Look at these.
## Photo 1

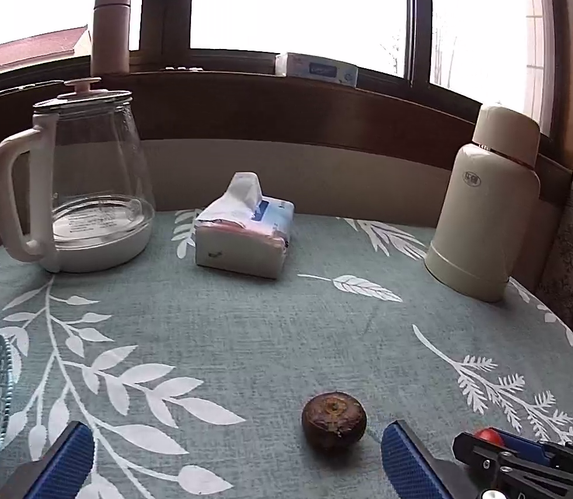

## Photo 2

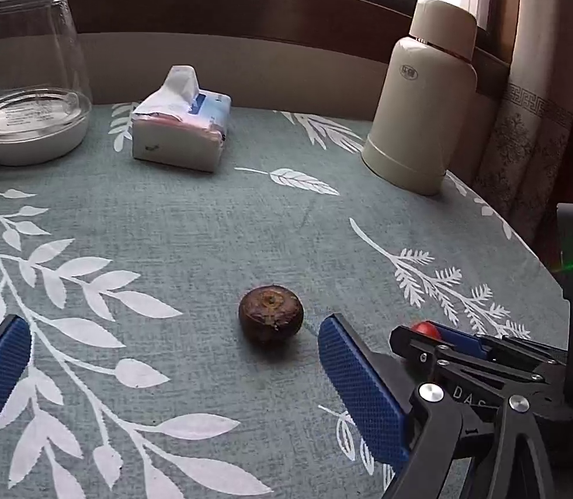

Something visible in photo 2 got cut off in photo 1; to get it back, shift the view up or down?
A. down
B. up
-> A
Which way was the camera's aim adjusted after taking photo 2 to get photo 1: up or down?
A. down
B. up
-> B
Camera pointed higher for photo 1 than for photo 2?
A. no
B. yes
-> B
